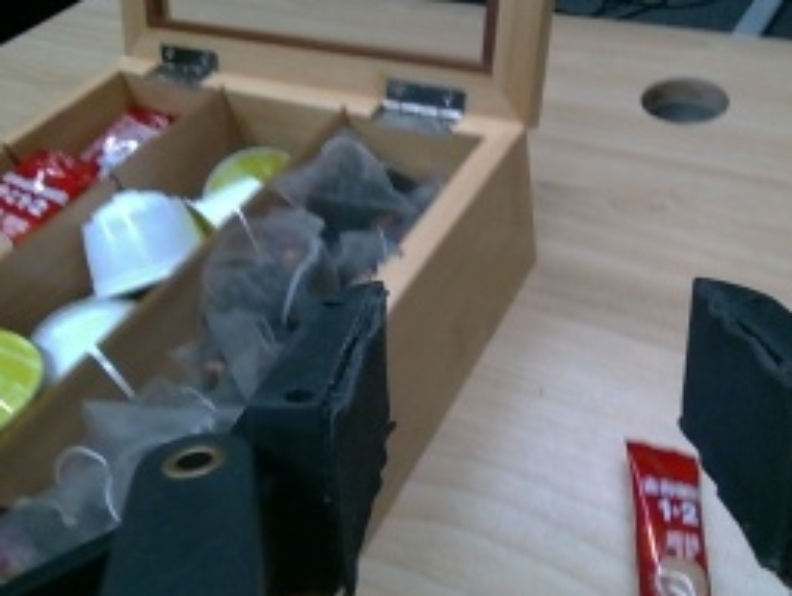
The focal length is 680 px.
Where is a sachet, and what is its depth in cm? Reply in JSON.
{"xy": [668, 556], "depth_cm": 20.6}
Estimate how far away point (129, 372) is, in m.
0.215
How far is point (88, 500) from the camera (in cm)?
18.9
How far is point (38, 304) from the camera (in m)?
0.254
